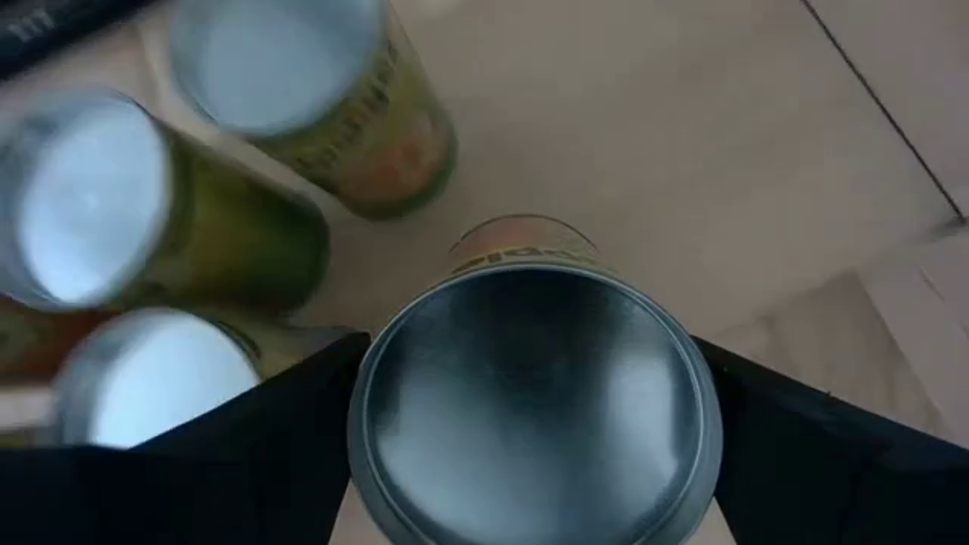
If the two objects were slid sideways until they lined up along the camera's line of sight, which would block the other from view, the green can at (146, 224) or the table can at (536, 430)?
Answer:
the table can
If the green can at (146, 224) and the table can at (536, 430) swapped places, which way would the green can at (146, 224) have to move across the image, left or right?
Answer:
right
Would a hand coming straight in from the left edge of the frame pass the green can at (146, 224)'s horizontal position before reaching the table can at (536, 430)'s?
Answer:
yes
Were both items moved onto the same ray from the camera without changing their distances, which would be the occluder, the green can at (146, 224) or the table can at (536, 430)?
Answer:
the table can
